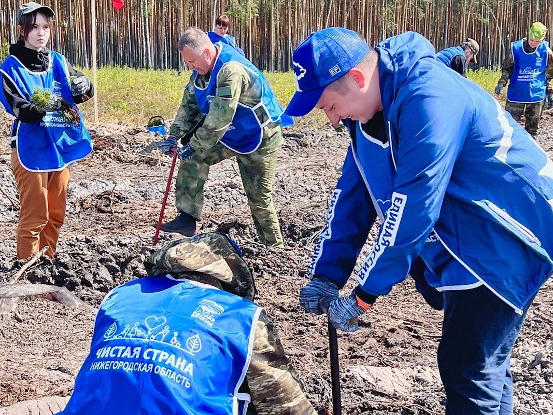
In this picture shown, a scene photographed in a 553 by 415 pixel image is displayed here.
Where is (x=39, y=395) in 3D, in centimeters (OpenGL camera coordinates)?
(-107, -85, -316)

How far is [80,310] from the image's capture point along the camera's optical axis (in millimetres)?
4303

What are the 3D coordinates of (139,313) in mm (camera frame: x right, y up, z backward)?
(-396, -307, -2017)

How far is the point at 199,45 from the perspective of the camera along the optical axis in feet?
16.7

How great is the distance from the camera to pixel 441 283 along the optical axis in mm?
2183

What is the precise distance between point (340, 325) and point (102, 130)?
300 inches

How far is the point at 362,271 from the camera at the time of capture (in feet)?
7.09

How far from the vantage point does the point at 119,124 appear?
1017cm

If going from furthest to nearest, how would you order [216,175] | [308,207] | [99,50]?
[99,50] → [216,175] → [308,207]

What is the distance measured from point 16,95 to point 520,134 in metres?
3.56

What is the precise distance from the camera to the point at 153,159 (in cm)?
866

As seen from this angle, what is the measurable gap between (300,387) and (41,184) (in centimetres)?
313

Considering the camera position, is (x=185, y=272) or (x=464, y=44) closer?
(x=185, y=272)

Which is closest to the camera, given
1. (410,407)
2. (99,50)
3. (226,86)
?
(410,407)

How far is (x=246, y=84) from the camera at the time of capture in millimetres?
5282

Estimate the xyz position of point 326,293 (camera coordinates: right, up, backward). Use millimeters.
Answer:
(182, -312, -2509)

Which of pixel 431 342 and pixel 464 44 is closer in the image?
pixel 431 342

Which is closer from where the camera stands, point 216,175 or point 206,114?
point 206,114

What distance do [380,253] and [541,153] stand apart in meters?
0.61

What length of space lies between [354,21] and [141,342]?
2055cm

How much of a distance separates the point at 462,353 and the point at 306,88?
954mm

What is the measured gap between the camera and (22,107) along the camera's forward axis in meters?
4.60

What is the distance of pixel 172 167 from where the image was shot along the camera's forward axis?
5934mm
